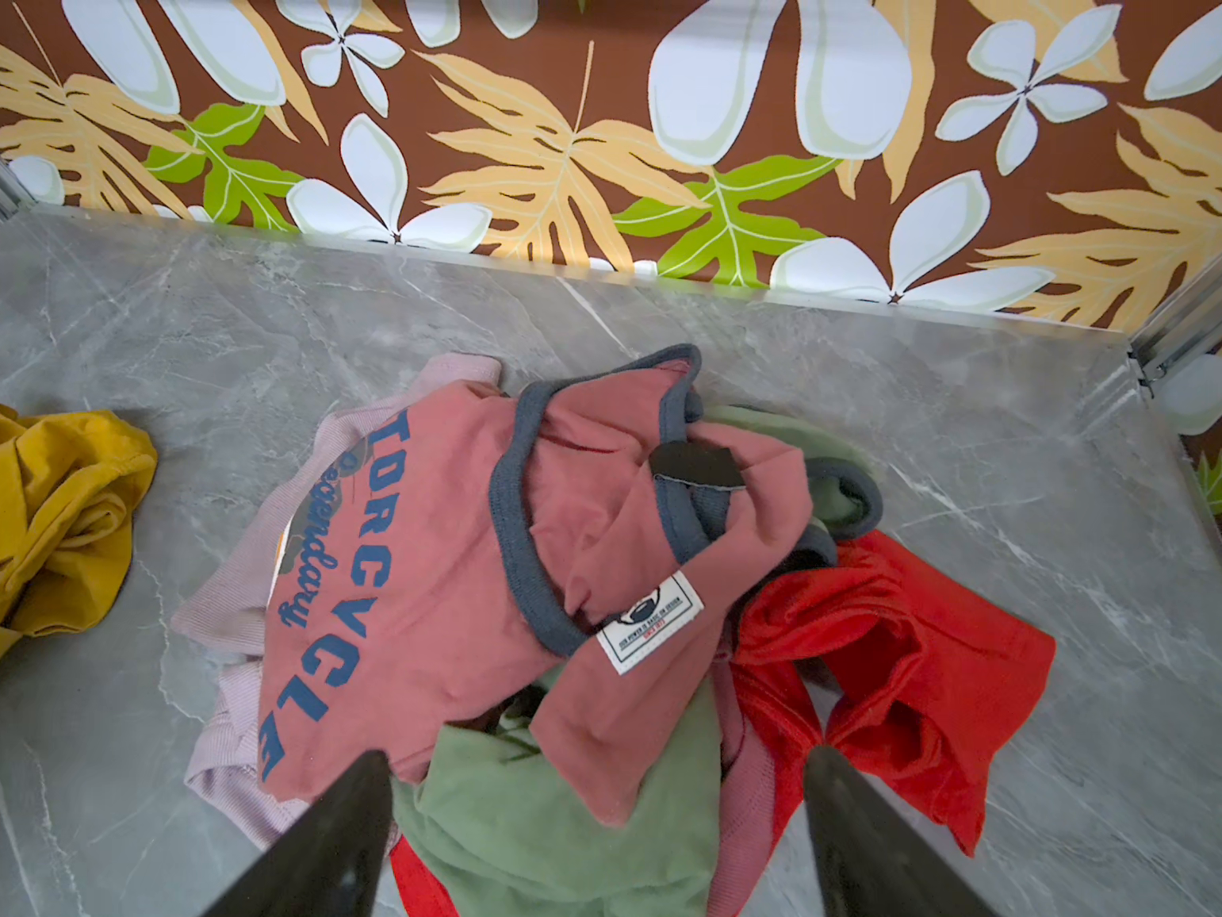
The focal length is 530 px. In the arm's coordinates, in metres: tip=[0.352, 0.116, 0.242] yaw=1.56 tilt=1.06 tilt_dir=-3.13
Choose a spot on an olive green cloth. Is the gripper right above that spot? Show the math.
Olive green cloth: pixel (565, 884)
Spot straight below the gripper: (600, 819)
Offset right in the image: about -0.014 m
Offset up in the image: about -0.018 m
Image right, in the arm's axes = (cos(yaw), sin(yaw)) = (cos(1.56), sin(1.56)) = (0.011, 1.000)
Image up, in the arm's axes = (-sin(yaw), cos(yaw)) = (-1.000, 0.011)
Move = offset right * image right + offset up * image up = -0.014 * (0.011, 1.000) + (-0.018) * (-1.000, 0.011) = (0.018, -0.014) m
Target = tip + move = (0.352, 0.116) + (0.018, -0.014) = (0.370, 0.102) m
Length of the move = sqrt(0.018^2 + (-0.014)^2) = 0.023 m
Lined up (within 0.02 m)? 0.023 >= 0.02, so no
